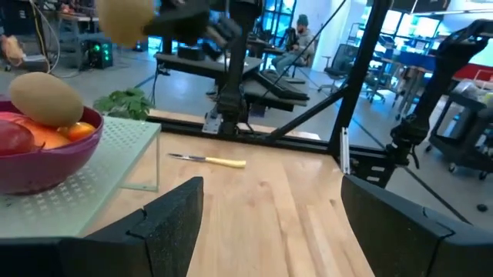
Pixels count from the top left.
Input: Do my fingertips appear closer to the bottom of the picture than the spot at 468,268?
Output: No.
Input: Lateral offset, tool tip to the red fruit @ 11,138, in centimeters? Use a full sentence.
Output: The left/right displacement of the red fruit @ 11,138 relative to the tool tip is 21.5 cm to the left.
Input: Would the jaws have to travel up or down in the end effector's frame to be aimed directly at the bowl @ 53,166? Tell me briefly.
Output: Go down.
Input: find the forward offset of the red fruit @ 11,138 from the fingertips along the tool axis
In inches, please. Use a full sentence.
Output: Along where the gripper points, the separation between its tips and the red fruit @ 11,138 is 4.1 in.
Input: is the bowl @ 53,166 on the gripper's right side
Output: no
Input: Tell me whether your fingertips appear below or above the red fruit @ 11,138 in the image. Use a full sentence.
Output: In the image, the fingertips are below the red fruit @ 11,138.
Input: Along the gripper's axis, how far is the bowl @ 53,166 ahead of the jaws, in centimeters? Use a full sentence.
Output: Projected onto the approach axis, the distance from the fingertips to the bowl @ 53,166 comes to 11.0 cm.
